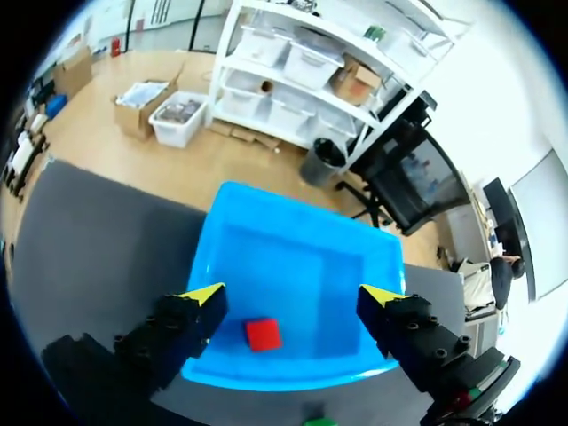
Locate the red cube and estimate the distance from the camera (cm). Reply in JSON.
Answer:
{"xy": [264, 334], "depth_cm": 15.0}

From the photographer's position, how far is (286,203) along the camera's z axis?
175 mm

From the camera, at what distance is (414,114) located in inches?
42.93

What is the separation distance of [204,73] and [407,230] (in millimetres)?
2456

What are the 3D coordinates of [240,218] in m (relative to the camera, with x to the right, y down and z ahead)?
(-0.054, 0.002, 0.195)

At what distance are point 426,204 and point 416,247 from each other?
3.324 ft

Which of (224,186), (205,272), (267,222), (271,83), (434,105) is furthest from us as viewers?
(434,105)

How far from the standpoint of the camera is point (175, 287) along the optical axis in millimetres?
160

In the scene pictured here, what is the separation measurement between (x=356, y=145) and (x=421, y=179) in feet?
2.46

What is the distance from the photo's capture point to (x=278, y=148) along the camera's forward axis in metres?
1.34

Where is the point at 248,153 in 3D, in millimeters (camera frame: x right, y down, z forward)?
(-304, -437, 1219)

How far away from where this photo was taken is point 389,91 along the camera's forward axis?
43.95 inches

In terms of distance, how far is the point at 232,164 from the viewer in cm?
112.8

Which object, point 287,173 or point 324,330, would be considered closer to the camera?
point 324,330

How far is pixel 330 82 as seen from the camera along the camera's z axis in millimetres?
984

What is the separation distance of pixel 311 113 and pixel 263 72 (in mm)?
417

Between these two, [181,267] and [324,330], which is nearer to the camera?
[181,267]

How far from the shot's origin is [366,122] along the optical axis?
1028mm
